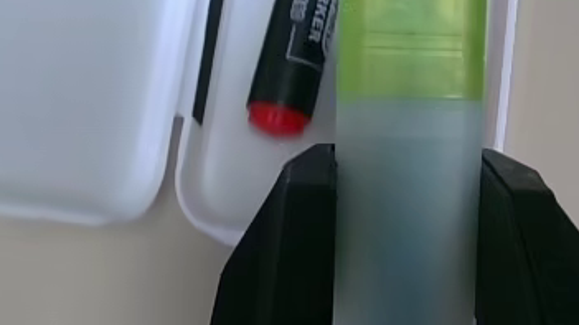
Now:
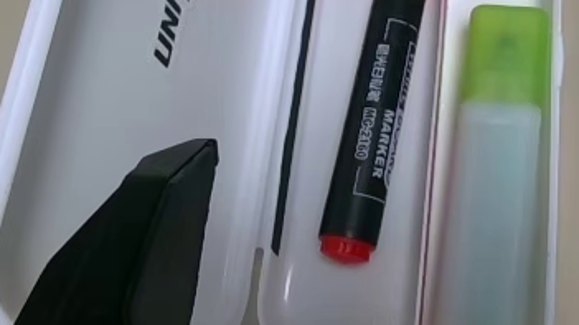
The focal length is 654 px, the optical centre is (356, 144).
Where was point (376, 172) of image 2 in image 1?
[314, 35]
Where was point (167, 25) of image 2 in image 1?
out of view
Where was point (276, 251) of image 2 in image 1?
[198, 119]
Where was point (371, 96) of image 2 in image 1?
out of view
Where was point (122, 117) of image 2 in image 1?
out of view
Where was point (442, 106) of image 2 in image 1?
out of view
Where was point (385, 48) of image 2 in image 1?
out of view
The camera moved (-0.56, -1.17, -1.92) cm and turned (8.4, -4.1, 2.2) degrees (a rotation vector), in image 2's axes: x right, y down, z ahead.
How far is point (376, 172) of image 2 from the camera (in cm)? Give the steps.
In image 1: (314, 35)
Lens distortion: small
Corrected for the turn = (314, 35) rotated by (-8.4, 4.1, -2.2) degrees = (359, 133)
Disparity in y = 133 − 172 = -39 px
Pixels from centre = 133 − 144 = -11 px
Depth = (focal length × move down − pixels from centre × move ahead) ÷ disparity = (654 × (-1.17) − (-11) × (-1.92)) ÷ (-39) = (-765.18 − 21.12) ÷ (-39) = -786.3 ÷ (-39) = 20.2 cm
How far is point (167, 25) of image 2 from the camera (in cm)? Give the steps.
In image 1: out of view, so can't triangulate
Depth ≈ 18.2 cm
